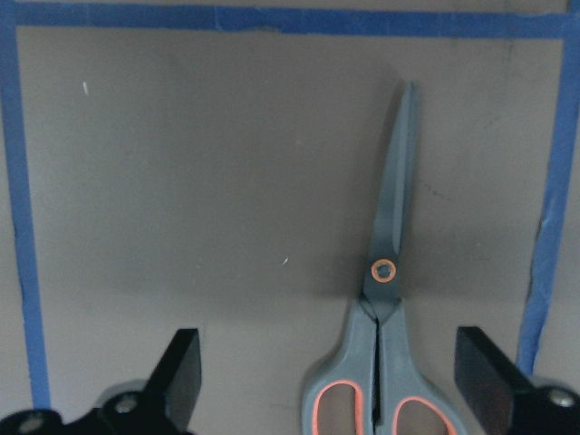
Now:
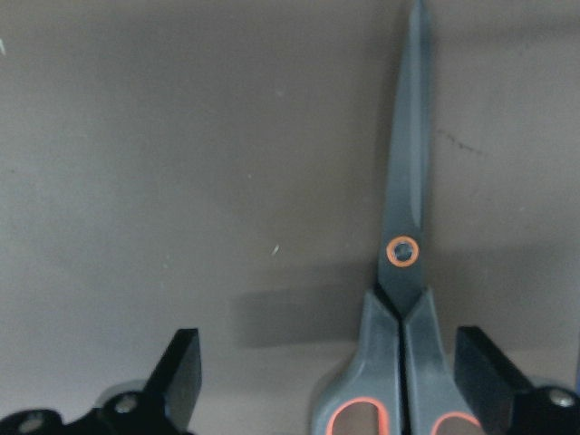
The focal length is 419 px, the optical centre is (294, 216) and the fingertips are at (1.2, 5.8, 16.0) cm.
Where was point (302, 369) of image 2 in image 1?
[297, 356]
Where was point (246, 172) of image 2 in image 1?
[266, 200]
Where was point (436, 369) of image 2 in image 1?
[402, 362]
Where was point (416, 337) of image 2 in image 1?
[389, 337]
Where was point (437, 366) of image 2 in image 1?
[403, 360]
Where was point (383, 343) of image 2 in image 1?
[363, 339]
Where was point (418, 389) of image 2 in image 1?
[387, 376]
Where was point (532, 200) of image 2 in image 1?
[486, 238]
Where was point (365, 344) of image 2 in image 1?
[349, 339]
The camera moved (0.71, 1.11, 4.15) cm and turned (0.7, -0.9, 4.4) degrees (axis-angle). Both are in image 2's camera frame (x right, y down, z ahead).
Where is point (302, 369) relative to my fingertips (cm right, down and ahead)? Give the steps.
Match in image 1: (297, 356)
Lens distortion: small
Corrected for the turn = (297, 356) rotated by (-0.7, 0.9, -4.4) degrees = (315, 361)
Disparity in x = 315 − 302 = 13 px
Pixels from centre = 315 − 294 = 21 px
Depth = (focal length × move right − pixels from centre × move ahead) ÷ disparity = (419 × 0.71 − 21 × 4.15) ÷ 13 = (297.49 − 87.15) ÷ 13 = 210.34 ÷ 13 = 16.2 cm
Right of the camera = (x − centre x) × depth ÷ focal length = (302 − 294) × 16.2 ÷ 419 = 0.3 cm
Down from the camera = (y − centre y) × depth ÷ focal length = (369 − 216) × 16.2 ÷ 419 = 5.9 cm
From the fingertips = (right, down, depth) − fingertips = (0.3, 5.9, 16.2) − (1.2, 5.8, 16.0) = (-0.9, 0.1, 0.2) cm
Between the fingers? yes
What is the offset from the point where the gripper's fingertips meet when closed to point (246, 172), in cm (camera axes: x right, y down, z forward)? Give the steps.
Match in image 1: (266, 200)
Lens distortion: small
Corrected for the turn = (266, 200) rotated by (-0.7, 0.9, -4.4) degrees = (272, 207)
Disparity in y = 207 − 172 = 35 px
Pixels from centre = 207 − 216 = -9 px
Depth = (focal length × move down − pixels from centre × move ahead) ÷ disparity = (419 × 1.11 − (-9) × 4.15) ÷ 35 = (465.09 − (-37.35)) ÷ 35 = 502.44 ÷ 35 = 14.4 cm
Right of the camera = (x − centre x) × depth ÷ focal length = (246 − 294) × 14.4 ÷ 419 = -1.6 cm
Down from the camera = (y − centre y) × depth ÷ focal length = (172 − 216) × 14.4 ÷ 419 = -1.5 cm
From the fingertips = (right, down, depth) − fingertips = (-1.6, -1.5, 14.4) − (1.2, 5.8, 16.0) = (-2.8, -7.3, -1.6) cm
Between the fingers? no
